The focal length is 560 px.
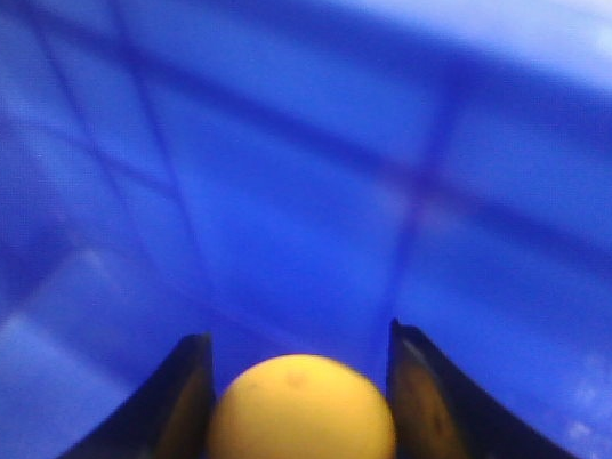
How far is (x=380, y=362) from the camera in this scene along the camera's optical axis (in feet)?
0.569

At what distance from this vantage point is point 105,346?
0.679 feet

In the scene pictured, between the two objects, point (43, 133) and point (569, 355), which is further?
point (43, 133)

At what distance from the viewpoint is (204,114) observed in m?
0.118

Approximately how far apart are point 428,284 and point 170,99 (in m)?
0.069

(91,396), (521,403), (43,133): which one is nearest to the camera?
(521,403)

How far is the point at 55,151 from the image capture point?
17.7 centimetres

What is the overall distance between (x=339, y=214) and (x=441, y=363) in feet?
0.126

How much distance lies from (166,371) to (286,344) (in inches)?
4.37

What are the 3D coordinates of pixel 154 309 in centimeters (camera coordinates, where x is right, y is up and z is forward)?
(-5.8, -3.1, 21.4)

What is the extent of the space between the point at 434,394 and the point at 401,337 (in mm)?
21

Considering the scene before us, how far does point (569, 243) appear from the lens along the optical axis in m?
0.092

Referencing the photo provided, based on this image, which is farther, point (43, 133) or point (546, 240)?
point (43, 133)

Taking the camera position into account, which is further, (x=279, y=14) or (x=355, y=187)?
(x=355, y=187)

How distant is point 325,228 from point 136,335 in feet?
0.371

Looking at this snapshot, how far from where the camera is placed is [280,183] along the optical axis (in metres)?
0.123

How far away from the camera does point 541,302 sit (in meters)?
0.108

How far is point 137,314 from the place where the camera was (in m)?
0.213

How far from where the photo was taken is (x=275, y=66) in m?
0.095

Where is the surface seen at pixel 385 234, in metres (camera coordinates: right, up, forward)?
(0.016, -0.001, 0.117)

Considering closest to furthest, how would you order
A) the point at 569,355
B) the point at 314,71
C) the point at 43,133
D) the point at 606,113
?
the point at 606,113 → the point at 314,71 → the point at 569,355 → the point at 43,133

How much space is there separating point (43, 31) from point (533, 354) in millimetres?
130

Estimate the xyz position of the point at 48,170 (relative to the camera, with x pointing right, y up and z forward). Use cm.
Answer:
(-8.7, 2.0, 18.8)
